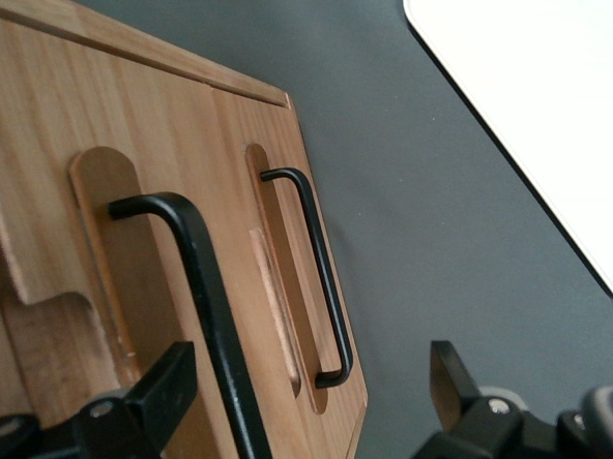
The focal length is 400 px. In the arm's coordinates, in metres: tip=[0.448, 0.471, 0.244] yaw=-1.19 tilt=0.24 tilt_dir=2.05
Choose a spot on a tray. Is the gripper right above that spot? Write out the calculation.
Tray: at (577, 106)
Spot straight below the gripper: (386, 225)
Gap right in the picture ≈ 0.168 m
Gap up in the picture ≈ 0.110 m
Picture right, in the arm's axes = (cos(yaw), sin(yaw)) = (cos(-1.19), sin(-1.19)) = (0.372, -0.928)
Picture up, in the arm's axes = (-sin(yaw), cos(yaw)) = (0.928, 0.372)
Move = gap right · picture right + gap up · picture up = 0.168 · (0.372, -0.928) + 0.110 · (0.928, 0.372) = (0.165, -0.115) m
Goal = tip + move = (0.448, 0.471) + (0.165, -0.115) = (0.613, 0.356) m
Distance to move = √(0.165² + (-0.115)²) = 0.201 m
Lined up (within 0.02 m)? 0.201 ≥ 0.02, so no
